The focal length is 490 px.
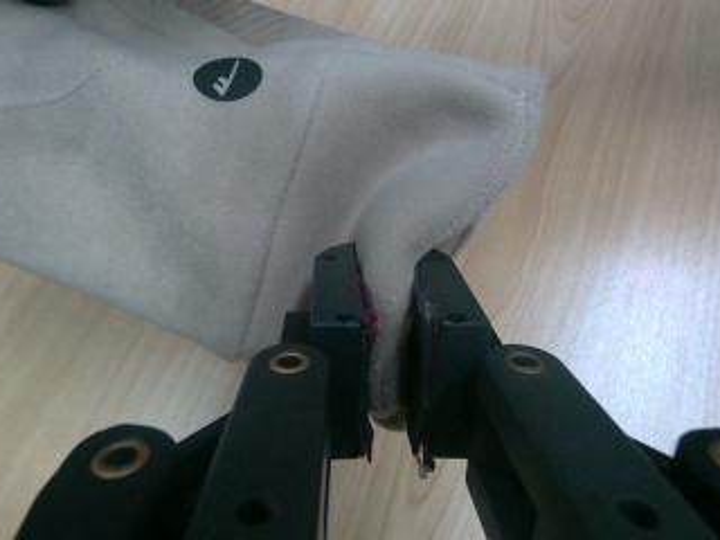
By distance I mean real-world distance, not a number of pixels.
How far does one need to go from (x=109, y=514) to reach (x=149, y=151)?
0.071 m

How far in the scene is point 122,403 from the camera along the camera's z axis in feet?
0.626

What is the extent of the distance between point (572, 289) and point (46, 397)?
21.6cm

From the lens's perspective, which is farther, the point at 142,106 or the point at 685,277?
the point at 685,277

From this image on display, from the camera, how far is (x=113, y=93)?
97mm

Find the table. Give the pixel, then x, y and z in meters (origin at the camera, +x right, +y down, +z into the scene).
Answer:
(667, 226), at (0.119, -0.017, 0.195)

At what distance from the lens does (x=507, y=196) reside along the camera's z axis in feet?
0.683

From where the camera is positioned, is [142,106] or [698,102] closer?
[142,106]

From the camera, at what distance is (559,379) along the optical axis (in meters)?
0.068

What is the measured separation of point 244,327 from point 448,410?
45 millimetres

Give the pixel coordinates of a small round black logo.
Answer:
(228, 77)

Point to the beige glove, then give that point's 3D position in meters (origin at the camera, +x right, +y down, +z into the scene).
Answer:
(136,169), at (-0.045, -0.020, 0.096)

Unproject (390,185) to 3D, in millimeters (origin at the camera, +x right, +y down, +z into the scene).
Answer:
(6, -17, 100)

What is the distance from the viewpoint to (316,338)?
74 mm

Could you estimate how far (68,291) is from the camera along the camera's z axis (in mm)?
214

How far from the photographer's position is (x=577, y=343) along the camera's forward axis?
0.595ft

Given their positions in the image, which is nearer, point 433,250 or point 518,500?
point 518,500

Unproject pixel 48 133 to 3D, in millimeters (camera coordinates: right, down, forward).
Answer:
(-63, -28, 95)

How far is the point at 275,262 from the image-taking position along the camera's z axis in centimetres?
10.0

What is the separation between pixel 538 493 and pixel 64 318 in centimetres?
21.6
